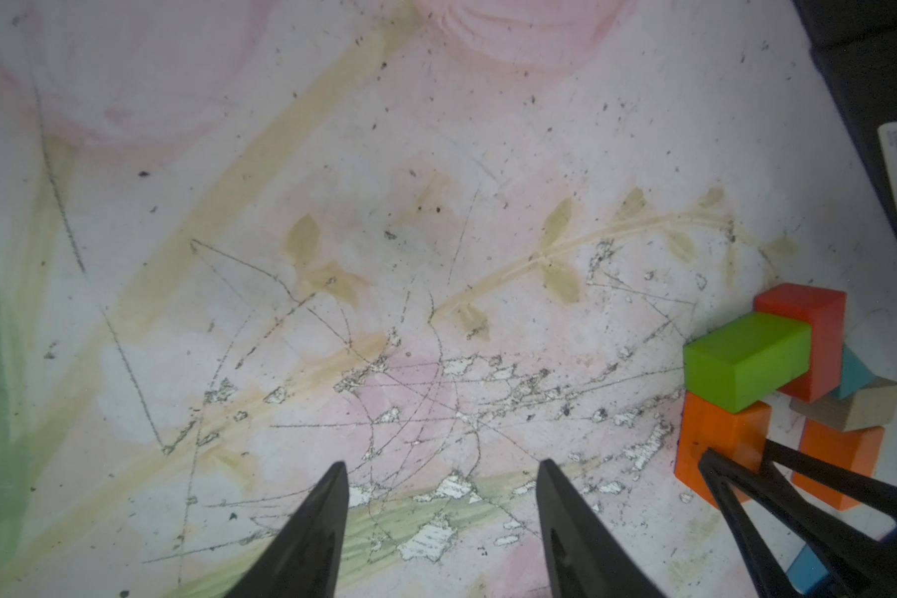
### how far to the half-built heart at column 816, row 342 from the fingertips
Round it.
Roughly 9 inches

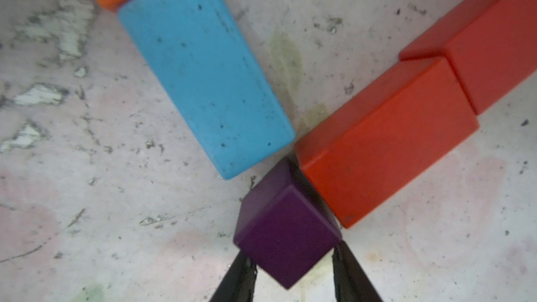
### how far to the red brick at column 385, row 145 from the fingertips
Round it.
Roughly 2 inches

